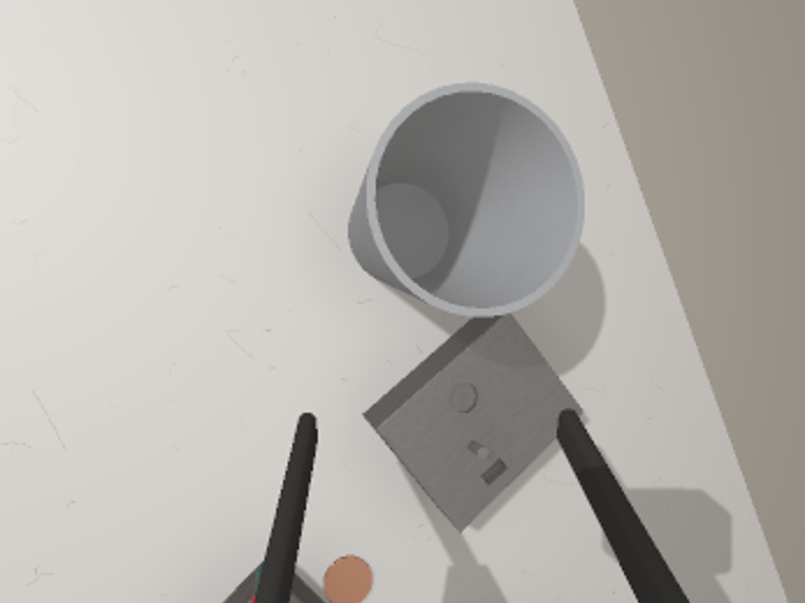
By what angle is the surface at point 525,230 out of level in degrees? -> 83°
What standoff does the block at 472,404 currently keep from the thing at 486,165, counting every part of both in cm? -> 2.8 centimetres
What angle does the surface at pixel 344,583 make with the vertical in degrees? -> 90°
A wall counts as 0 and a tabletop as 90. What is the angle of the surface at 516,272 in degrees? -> 7°
